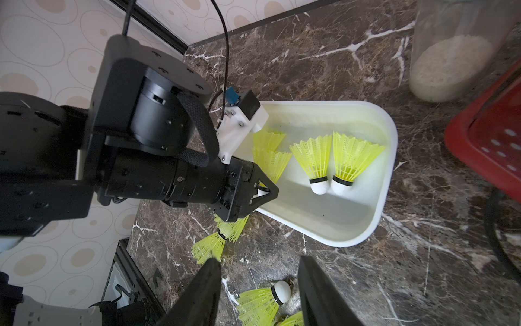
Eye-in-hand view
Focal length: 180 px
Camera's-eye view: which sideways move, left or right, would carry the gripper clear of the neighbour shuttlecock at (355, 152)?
Left.

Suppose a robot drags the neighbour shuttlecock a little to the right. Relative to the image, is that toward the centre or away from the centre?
Away from the centre.

